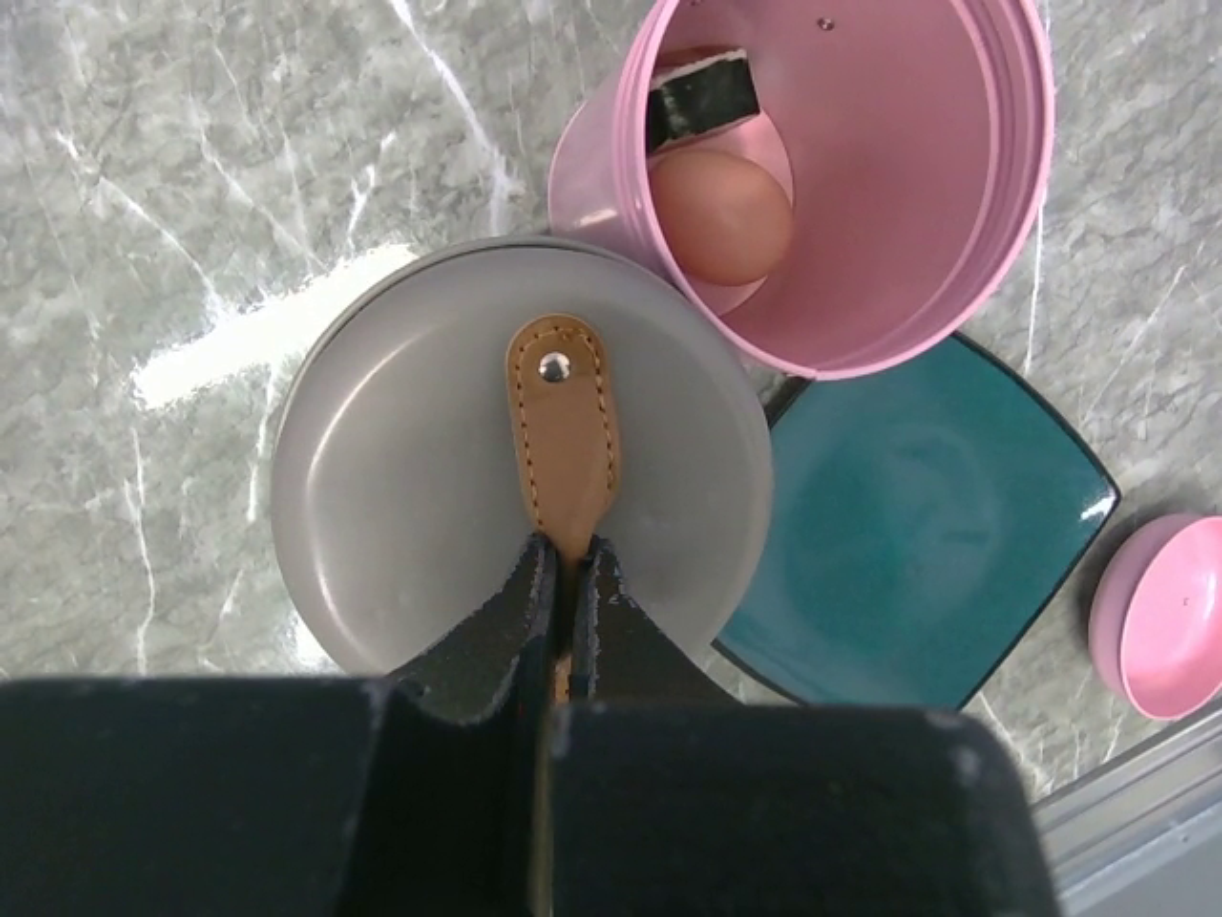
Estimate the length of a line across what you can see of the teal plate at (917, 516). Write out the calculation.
Actual span ≈ 18.7 cm
Edge pixels: (771, 687), (1010, 370)
Apparent span = √((1010 - 771)² + (687 - 370)²) = 397 px
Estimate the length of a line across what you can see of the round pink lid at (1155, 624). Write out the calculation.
Actual span ≈ 10.7 cm
Edge pixels: (1155, 520), (1155, 717)
Apparent span = 717 - 520 = 197 px
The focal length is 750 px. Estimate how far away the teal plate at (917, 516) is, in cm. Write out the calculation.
Distance from the camera = focal length · actual span / apparent span = 750 · 18.7 / 397 = 35.3 cm
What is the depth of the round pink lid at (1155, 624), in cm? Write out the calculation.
Distance from the camera = focal length · actual span / apparent span = 750 · 10.7 / 197 = 40.7 cm
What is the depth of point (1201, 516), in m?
0.376
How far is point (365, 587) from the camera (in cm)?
14.7
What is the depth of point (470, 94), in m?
0.291
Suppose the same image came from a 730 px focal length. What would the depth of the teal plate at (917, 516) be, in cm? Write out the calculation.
Distance from the camera = focal length · actual span / apparent span = 730 · 18.7 / 397 = 34.4 cm
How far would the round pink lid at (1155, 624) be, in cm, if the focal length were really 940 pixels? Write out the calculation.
Distance from the camera = focal length · actual span / apparent span = 940 · 10.7 / 197 = 51.1 cm
